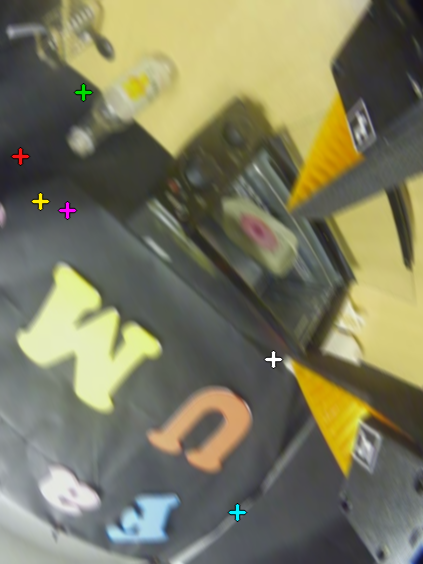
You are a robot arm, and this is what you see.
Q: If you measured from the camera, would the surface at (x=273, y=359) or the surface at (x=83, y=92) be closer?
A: The surface at (x=83, y=92).
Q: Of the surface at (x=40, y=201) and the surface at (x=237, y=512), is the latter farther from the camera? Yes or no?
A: Yes.
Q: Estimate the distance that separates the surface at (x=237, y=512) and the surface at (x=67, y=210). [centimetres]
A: Around 114.8 centimeters.
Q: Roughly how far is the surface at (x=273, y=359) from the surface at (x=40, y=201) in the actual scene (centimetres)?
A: Around 82.9 centimeters.
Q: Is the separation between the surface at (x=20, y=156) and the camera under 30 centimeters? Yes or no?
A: No.
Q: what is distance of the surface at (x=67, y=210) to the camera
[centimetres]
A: Around 54.4 centimeters.
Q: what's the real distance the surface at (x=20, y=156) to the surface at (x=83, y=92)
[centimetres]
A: Around 24.2 centimeters.
